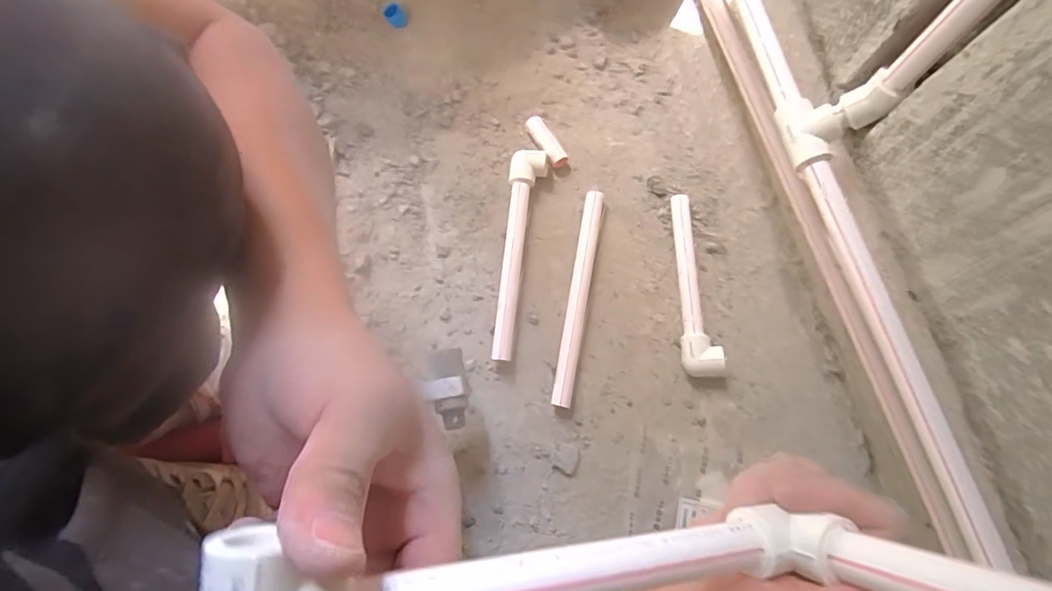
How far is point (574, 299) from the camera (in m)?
0.599
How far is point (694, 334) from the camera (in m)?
0.586
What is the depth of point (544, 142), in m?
0.653
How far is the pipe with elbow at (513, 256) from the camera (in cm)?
61.6
